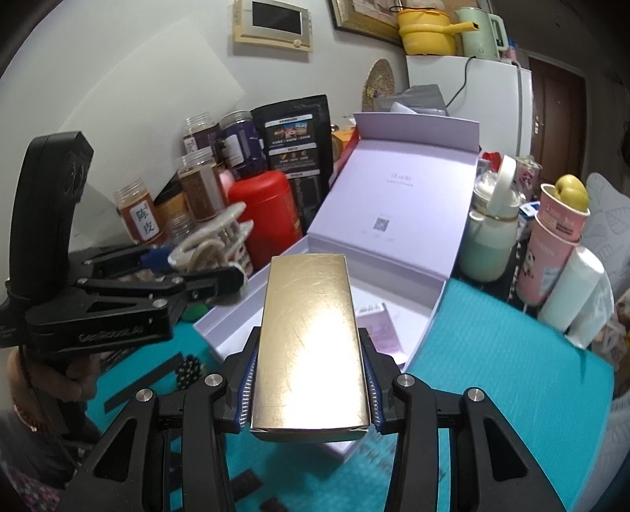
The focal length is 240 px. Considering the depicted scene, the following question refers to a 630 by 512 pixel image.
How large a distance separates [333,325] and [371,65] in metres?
0.958

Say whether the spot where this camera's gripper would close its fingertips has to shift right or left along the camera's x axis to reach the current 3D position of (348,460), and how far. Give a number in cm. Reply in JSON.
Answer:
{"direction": "right", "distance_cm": 3.5}

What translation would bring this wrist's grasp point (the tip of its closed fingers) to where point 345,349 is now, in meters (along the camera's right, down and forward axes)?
(0.013, -0.003, -0.033)

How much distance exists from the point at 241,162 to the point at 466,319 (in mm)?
408

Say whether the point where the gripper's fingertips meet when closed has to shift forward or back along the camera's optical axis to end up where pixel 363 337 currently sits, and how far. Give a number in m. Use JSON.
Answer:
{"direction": "back", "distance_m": 0.025}

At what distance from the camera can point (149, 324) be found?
0.091 metres

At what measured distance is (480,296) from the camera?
0.280 metres

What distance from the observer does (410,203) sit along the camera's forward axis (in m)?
0.310

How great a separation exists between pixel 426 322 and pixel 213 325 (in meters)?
0.271

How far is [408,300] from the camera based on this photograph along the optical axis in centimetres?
31.2

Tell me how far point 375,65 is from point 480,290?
562 mm

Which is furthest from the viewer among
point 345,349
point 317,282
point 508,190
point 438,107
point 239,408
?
point 438,107

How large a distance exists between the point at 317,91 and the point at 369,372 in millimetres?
724

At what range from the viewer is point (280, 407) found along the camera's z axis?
0.078 m

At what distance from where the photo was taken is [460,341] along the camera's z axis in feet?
0.810

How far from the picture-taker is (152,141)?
308 mm

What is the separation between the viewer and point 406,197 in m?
0.316

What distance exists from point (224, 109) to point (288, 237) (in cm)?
30.0

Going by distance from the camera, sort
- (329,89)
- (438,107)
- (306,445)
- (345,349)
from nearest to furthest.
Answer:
(345,349)
(306,445)
(438,107)
(329,89)

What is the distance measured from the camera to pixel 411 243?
29.1 cm

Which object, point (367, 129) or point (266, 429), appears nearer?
point (266, 429)

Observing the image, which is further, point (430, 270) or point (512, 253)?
point (512, 253)

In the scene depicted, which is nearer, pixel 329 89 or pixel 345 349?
pixel 345 349

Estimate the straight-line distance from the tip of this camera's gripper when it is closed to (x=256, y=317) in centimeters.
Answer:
22.1

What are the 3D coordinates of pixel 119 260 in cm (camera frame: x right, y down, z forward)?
(-14.2, -0.7, 14.0)

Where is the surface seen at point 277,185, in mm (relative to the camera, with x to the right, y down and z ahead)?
(-49, -124, 343)

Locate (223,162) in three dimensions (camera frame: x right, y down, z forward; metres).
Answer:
(-0.155, -0.188, 0.382)
